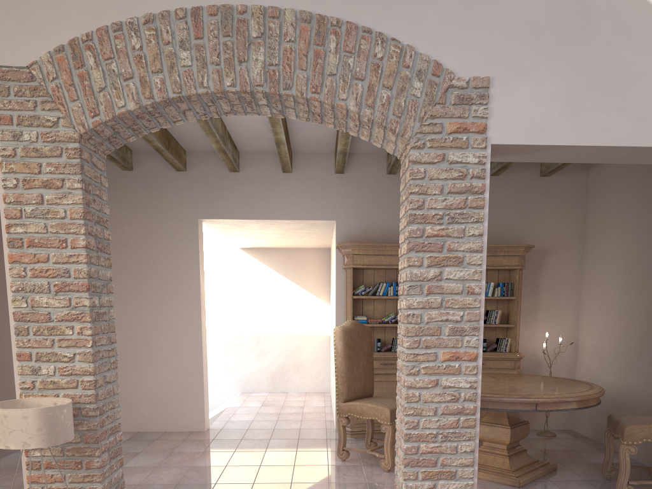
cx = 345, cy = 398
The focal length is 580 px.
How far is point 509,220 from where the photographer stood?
20.0 feet

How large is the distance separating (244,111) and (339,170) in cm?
257

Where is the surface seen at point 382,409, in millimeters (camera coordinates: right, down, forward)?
(300, 90, 4709)

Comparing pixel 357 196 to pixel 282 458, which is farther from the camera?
pixel 357 196

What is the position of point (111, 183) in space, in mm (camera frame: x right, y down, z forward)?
(-2373, -2189, 5857)

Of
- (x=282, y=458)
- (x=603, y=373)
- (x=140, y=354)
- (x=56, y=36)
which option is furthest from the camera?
(x=140, y=354)

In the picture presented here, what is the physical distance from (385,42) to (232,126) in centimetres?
235

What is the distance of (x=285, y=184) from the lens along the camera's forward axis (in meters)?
5.93

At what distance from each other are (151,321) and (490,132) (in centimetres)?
413

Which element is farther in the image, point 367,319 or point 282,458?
point 367,319

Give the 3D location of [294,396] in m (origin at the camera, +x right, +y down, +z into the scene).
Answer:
(-0.77, -0.03, 8.74)

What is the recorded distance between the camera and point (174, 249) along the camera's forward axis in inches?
236

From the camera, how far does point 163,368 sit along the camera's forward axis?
243 inches

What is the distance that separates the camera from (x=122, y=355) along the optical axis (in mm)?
6132

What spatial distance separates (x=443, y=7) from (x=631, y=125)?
121cm

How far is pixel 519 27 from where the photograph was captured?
122 inches

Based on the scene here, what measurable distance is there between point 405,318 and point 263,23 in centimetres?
172

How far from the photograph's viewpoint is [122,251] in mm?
5966

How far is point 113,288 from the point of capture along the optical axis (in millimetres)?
3560

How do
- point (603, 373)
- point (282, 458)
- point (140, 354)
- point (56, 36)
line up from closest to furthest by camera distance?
1. point (56, 36)
2. point (282, 458)
3. point (603, 373)
4. point (140, 354)

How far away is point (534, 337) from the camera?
20.7 feet

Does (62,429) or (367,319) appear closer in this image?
(62,429)

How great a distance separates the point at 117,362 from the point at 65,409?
0.67 meters
